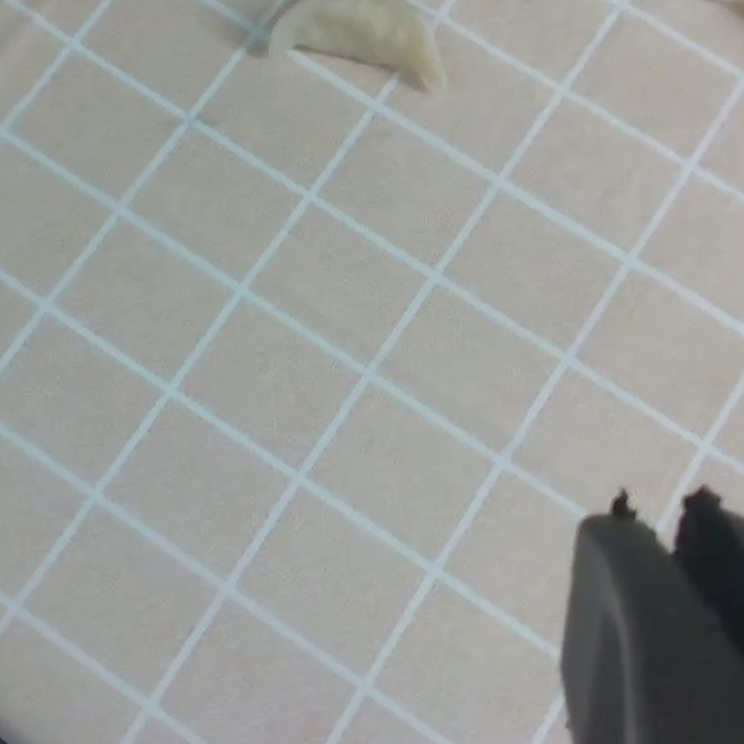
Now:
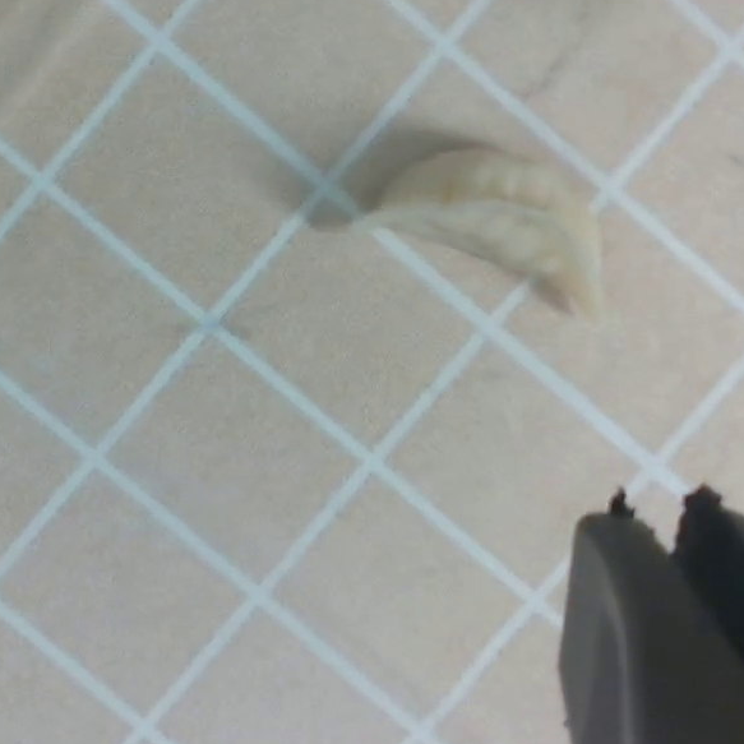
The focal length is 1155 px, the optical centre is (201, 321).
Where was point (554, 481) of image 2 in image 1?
[435, 196]
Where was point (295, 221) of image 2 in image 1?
[239, 53]
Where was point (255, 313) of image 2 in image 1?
[219, 110]
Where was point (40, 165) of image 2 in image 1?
[71, 34]
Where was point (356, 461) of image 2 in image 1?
[299, 196]
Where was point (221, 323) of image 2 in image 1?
[197, 118]
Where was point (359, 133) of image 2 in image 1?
out of view
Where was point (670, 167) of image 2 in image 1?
[476, 1]
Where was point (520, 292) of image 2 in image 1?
[392, 83]
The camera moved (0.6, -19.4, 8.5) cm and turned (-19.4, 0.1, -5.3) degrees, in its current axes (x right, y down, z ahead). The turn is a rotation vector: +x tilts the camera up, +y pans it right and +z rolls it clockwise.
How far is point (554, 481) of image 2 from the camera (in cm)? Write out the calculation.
In image 1: (435, 196)
Lens distortion: small
Without the rotation = (435, 196) rotated by (19.4, -0.1, 5.3) degrees = (487, -205)
Disparity in y = -205 - 481 = -686 px
Pixels from centre = -205 - 321 = -526 px
Depth = (focal length * move down - pixels from centre * move ahead) / disparity = (1155 * (-19.4) - (-526) * 8.5) / (-686) = (-22407 - (-4471)) / (-686) = -17936 / (-686) = 26.1 cm
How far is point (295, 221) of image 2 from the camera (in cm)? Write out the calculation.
In image 1: (239, 53)
Lens distortion: small
Without the rotation = (239, 53) rotated by (19.4, -0.1, 5.3) degrees = (291, -407)
Disparity in y = -407 - 221 = -628 px
Pixels from centre = -407 - 321 = -728 px
Depth = (focal length * move down - pixels from centre * move ahead) / disparity = (1155 * (-19.4) - (-728) * 8.5) / (-628) = (-22407 - (-6188)) / (-628) = -16219 / (-628) = 25.8 cm
